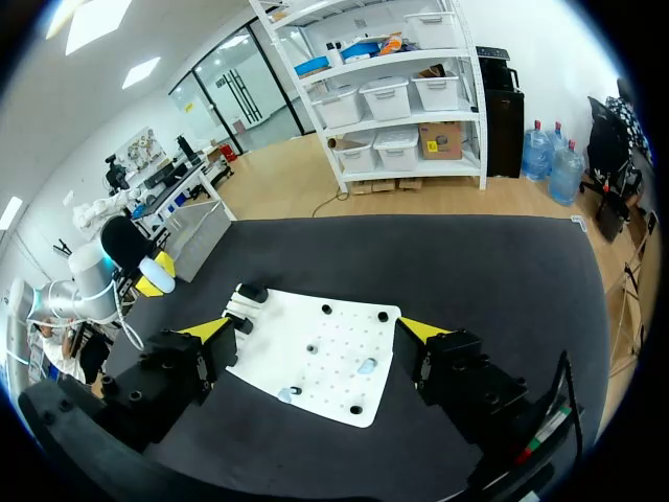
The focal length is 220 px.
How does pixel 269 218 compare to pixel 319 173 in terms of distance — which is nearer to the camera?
pixel 269 218

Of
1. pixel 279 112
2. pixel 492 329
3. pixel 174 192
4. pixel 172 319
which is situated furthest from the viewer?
pixel 279 112

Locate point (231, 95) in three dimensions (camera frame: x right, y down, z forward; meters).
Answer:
(-1.649, -2.718, 3.133)

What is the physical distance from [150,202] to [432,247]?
2.218 m

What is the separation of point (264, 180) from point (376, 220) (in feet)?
8.464

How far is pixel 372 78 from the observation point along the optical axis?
1383 millimetres

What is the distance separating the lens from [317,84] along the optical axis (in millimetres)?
1455

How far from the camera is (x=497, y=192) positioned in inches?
46.94

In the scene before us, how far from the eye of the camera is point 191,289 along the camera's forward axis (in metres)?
0.471

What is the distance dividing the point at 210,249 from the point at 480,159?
5.358 feet

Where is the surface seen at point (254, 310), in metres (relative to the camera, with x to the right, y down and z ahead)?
(-0.113, 0.111, 0.349)

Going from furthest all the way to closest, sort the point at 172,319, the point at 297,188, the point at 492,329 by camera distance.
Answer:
the point at 297,188 > the point at 172,319 > the point at 492,329

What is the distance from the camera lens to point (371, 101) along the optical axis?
1.117m

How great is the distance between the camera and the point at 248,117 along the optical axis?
11.397 ft

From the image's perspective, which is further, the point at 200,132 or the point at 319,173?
the point at 200,132

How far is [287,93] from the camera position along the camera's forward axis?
2.967 m

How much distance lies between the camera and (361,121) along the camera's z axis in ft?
4.273

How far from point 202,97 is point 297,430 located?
4889 mm

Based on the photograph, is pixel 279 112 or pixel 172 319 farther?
pixel 279 112

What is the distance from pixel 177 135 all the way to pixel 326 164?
360.7cm

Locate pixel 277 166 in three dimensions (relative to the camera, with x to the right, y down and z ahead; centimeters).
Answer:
(-60.3, -105.6, 285.7)

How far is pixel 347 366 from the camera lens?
0.776 ft

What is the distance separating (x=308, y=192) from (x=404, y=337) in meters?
2.058
